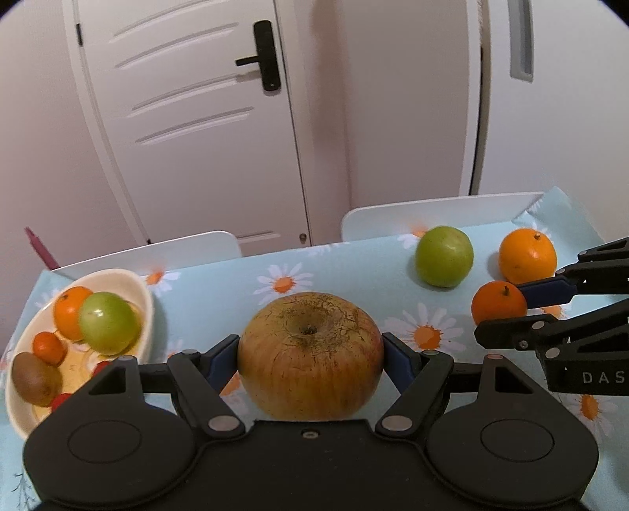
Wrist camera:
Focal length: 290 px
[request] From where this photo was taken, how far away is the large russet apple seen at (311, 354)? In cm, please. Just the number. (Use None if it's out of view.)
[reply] 11.1
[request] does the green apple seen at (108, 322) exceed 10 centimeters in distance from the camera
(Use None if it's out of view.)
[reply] yes
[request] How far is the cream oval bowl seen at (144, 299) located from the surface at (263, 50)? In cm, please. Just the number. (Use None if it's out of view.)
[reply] 94.5
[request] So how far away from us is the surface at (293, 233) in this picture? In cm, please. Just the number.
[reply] 131.4
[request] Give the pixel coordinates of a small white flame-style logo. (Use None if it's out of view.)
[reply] None
